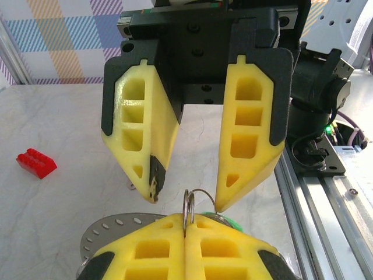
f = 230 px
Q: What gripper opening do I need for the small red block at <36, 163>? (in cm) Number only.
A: 3.5
